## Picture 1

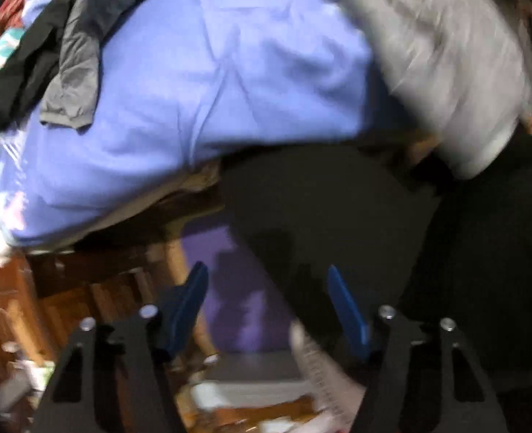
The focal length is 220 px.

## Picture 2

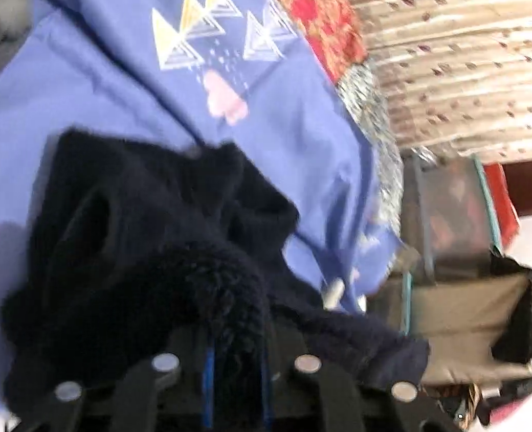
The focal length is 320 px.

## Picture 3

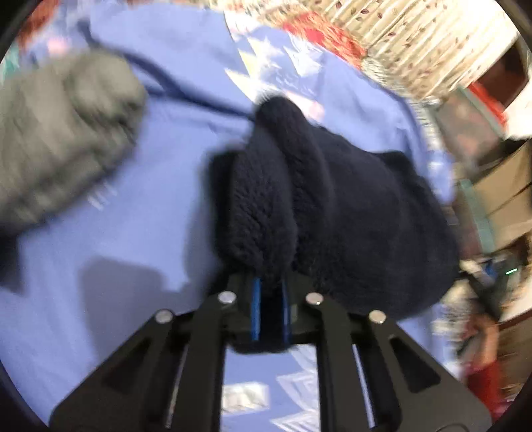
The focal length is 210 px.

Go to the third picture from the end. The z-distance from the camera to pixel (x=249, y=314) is 64.8 centimeters.
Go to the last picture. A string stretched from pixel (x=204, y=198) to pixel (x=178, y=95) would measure 18.2 centimeters.
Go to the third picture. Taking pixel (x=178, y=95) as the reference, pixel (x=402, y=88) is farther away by 21.8 centimeters.
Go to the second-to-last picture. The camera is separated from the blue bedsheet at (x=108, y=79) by 28.0 centimeters.
